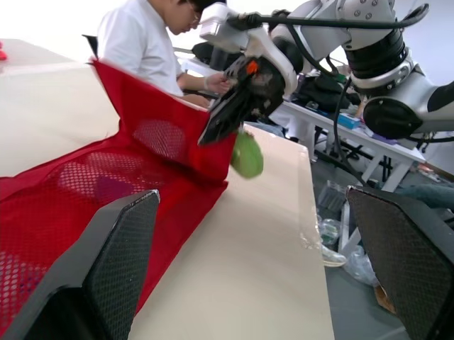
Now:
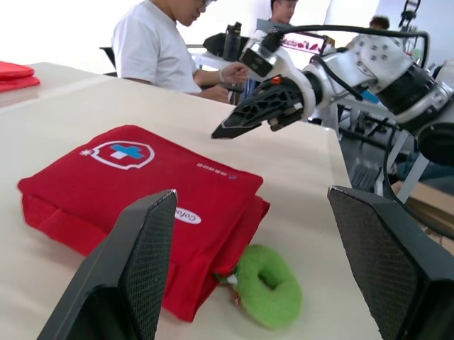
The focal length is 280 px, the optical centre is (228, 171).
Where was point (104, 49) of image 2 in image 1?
[87, 37]
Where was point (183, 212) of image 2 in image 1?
hidden
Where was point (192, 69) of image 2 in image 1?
[177, 72]
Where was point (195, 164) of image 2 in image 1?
moved
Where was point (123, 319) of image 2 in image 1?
on the gripper
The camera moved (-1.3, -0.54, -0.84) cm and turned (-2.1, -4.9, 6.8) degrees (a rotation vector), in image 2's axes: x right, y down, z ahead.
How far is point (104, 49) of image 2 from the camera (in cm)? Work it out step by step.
Same point in image 1: (87, 37)
Lens distortion: small
With the camera's turn undone = (87, 37) rotated by (2.1, 4.9, -6.8) degrees = (99, 46)
Parallax in x = 99 − 104 = -5 px, too small to triangulate
Estimated depth ≈ 91.5 cm
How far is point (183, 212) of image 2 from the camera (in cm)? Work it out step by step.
Same point in image 1: hidden, so can't triangulate
Estimated depth ≈ 21.7 cm
